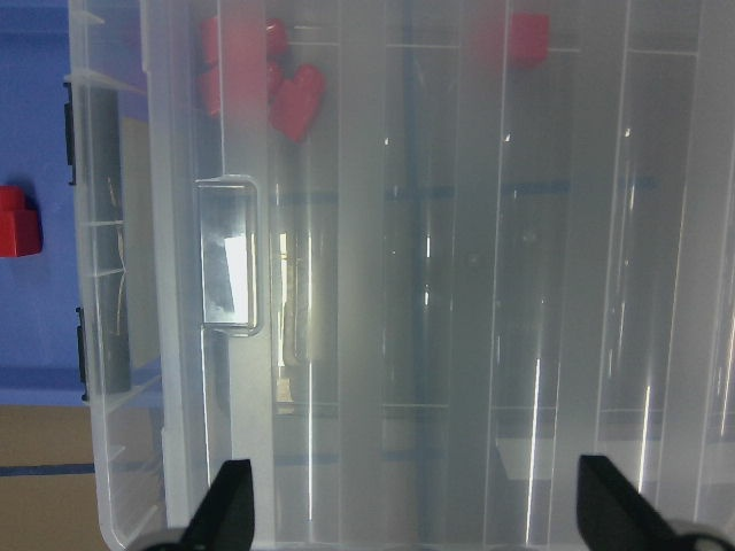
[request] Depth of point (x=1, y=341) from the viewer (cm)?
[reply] The camera is 45.6 cm from point (x=1, y=341).
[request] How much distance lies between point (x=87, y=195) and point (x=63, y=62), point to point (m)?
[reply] The distance is about 0.219 m.
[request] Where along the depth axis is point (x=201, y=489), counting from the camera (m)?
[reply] The camera is 0.293 m from point (x=201, y=489).
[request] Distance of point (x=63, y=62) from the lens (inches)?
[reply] Somewhere near 16.6 in.
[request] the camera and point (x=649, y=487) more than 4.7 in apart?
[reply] yes
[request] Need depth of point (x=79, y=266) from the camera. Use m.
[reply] It's roughly 0.281 m from the lens.
